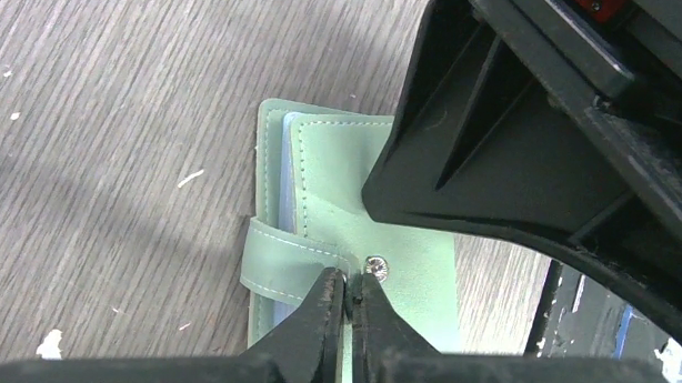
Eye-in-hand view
Input: Left or right of the claw is the small white scrap seen at 50,341?
Output: Left.
Input: From the camera, how far is the small white scrap seen at 50,341?
Output: 139 millimetres.
